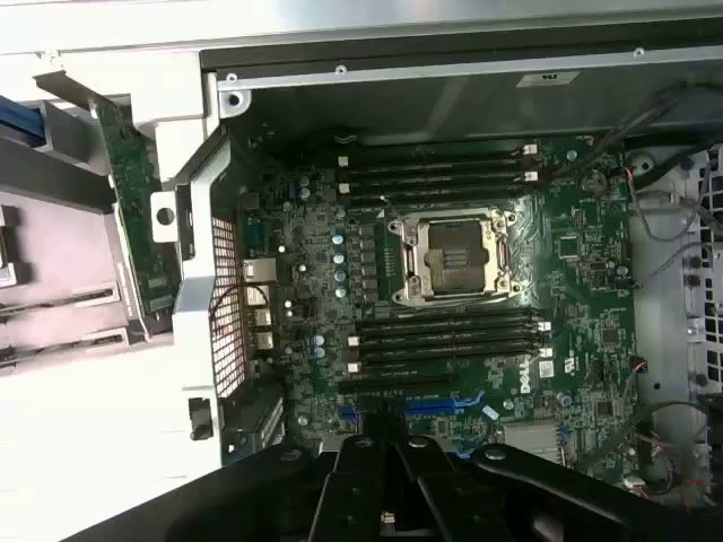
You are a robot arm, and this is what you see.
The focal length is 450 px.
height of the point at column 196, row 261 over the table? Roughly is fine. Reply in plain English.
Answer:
Measured up from the table, the point at column 196, row 261 is at 142 millimetres.
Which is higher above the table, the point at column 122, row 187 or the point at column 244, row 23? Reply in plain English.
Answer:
The one that's higher is the point at column 244, row 23.
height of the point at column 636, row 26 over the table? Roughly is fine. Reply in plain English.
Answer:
Relative to the table, the height of the point at column 636, row 26 is 146 millimetres.
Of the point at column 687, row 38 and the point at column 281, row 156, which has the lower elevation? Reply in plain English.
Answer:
The one that's lower is the point at column 281, row 156.
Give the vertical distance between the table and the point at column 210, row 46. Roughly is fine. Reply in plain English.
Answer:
The point at column 210, row 46 is 151 millimetres above the table.
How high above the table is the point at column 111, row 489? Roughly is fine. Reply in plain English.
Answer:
The point at column 111, row 489 is 0 millimetres above the table.
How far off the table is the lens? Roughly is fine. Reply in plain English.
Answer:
The lens's height over the table is 357 millimetres.
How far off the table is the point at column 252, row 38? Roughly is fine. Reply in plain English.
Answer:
Relative to the table, the height of the point at column 252, row 38 is 147 millimetres.
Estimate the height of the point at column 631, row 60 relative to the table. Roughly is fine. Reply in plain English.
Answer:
Measured up from the table, the point at column 631, row 60 is at 143 millimetres.
